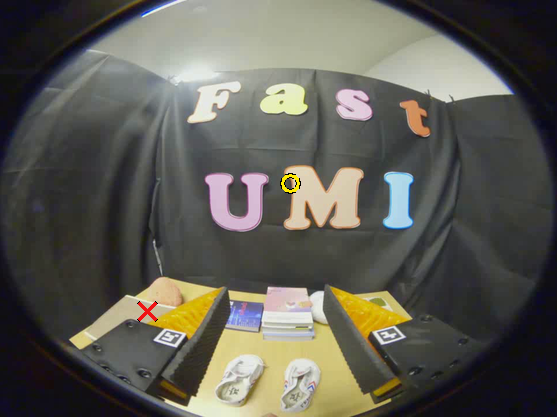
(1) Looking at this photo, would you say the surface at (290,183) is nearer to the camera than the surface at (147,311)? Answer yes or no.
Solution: No
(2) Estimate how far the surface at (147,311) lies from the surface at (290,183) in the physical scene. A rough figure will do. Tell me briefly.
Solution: ~806 mm
